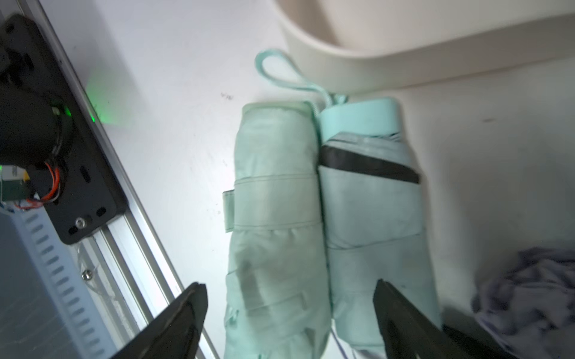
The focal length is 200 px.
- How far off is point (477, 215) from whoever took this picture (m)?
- 0.154 metres
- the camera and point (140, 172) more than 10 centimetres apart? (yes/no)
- yes
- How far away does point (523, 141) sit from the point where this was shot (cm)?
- 14.8 centimetres
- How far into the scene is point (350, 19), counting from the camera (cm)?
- 15.8 centimetres
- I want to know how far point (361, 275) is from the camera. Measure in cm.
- 13.3 centimetres
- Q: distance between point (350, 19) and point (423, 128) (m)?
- 0.098 metres
